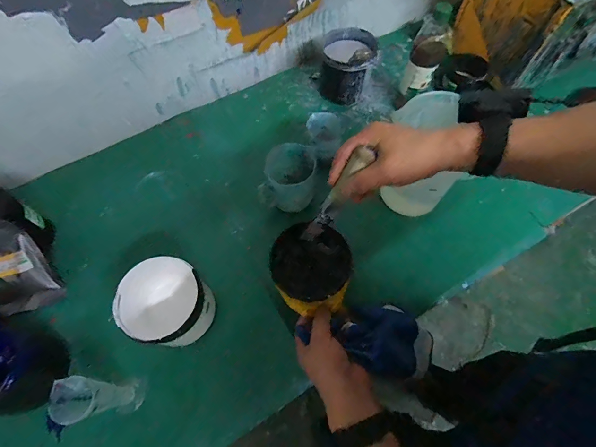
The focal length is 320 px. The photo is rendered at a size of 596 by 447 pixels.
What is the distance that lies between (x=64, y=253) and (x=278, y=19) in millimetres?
670

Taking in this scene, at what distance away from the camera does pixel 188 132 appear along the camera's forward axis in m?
0.74

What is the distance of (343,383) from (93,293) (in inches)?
18.36

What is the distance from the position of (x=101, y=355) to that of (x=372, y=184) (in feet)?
1.71

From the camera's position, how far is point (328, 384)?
1.380ft

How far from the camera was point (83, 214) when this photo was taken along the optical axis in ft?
2.12

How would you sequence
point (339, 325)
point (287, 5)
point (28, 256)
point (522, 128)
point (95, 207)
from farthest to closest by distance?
point (287, 5)
point (95, 207)
point (28, 256)
point (339, 325)
point (522, 128)

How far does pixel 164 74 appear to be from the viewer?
722 mm

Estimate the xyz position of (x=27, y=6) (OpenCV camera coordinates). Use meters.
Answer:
(-0.437, -0.350, 0.517)

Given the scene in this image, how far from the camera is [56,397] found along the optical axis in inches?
15.64

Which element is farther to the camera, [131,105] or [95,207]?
[131,105]

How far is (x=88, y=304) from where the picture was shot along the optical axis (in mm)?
570

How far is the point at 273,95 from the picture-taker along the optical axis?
2.562 ft

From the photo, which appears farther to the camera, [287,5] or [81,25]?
[287,5]

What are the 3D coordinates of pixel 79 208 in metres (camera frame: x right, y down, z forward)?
(-0.447, -0.031, 0.654)

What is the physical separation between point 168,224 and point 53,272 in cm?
21.2

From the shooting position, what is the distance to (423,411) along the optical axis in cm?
41.2

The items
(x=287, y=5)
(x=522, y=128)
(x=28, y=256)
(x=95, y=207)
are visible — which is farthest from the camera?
(x=287, y=5)

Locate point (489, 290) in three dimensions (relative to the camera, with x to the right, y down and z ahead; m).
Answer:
(0.322, 0.113, 0.538)

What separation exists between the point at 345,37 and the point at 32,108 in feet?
2.27

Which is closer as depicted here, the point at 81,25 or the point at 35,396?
the point at 35,396

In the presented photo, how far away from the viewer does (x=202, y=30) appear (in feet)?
2.20

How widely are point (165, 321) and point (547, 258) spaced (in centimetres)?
61.7
